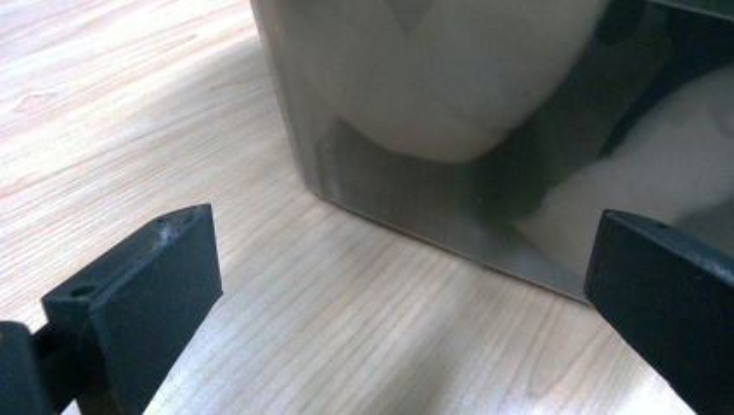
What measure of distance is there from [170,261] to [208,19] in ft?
0.849

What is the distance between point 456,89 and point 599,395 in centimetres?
12.7

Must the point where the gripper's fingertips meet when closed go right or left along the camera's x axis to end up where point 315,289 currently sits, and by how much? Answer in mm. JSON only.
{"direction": "left", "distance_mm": 31}

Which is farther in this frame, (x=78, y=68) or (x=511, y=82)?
(x=78, y=68)

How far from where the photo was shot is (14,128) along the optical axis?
0.197 metres

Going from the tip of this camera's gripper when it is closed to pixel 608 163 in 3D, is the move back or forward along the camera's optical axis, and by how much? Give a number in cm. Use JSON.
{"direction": "back", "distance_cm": 2.4}

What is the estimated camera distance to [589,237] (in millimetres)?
112

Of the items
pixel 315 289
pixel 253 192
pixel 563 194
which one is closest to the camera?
pixel 563 194

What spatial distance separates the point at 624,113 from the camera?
3.34 inches

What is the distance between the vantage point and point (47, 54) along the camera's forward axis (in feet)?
0.772

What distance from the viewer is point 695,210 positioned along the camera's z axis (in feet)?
0.287

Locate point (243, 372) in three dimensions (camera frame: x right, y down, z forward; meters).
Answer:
(-0.045, 0.060, 0.135)

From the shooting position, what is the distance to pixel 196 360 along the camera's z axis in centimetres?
13.6

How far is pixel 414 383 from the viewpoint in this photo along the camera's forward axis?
5.38 inches

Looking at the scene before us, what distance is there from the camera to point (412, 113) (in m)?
0.101

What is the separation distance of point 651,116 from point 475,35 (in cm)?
4.1

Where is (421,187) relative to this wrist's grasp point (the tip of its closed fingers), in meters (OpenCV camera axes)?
(0.010, -0.015, 0.022)

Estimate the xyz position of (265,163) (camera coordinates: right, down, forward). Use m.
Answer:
(-0.052, -0.023, 0.193)

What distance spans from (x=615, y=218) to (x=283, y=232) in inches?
5.05

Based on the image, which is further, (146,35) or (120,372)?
(146,35)

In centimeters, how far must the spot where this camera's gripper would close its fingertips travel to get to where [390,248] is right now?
5.6

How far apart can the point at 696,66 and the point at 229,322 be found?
6.08 inches

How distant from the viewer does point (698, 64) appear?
0.069 m

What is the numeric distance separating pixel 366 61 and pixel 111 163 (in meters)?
0.159

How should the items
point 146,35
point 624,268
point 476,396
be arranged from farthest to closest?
point 146,35 > point 476,396 > point 624,268

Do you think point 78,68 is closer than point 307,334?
No

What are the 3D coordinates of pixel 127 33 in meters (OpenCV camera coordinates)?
(-0.163, -0.119, 0.254)
